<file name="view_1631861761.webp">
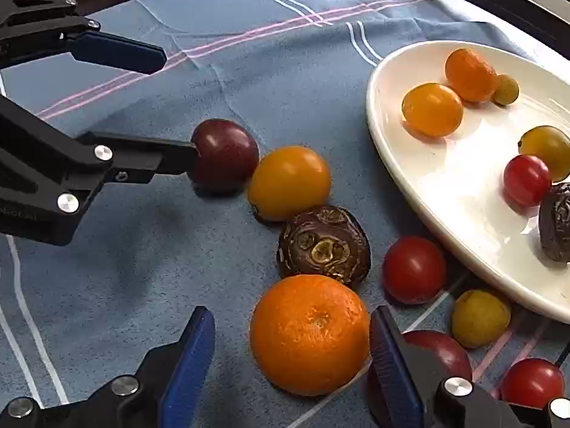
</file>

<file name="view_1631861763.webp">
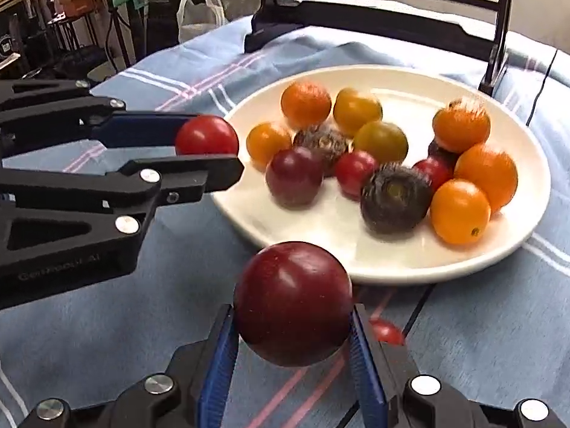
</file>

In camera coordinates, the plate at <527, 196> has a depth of twenty-two centimetres.
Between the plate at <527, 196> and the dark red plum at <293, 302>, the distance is twenty centimetres.
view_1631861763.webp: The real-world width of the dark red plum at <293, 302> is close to four centimetres.
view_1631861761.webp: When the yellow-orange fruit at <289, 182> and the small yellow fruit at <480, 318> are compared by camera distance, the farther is the yellow-orange fruit.
